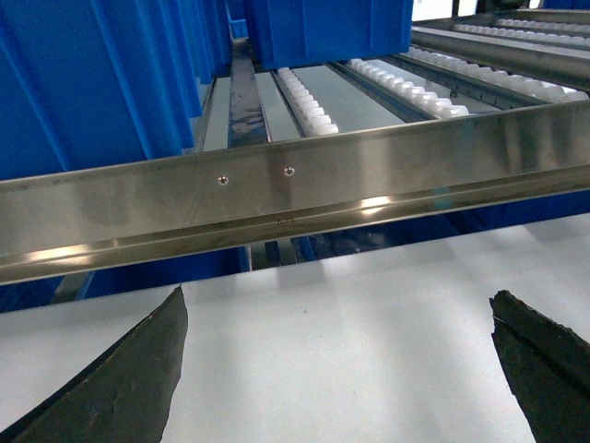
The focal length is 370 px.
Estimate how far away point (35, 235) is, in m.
0.31
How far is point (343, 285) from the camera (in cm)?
40.9
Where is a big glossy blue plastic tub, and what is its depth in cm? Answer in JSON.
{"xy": [293, 32], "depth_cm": 71.9}
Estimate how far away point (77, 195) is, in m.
0.29
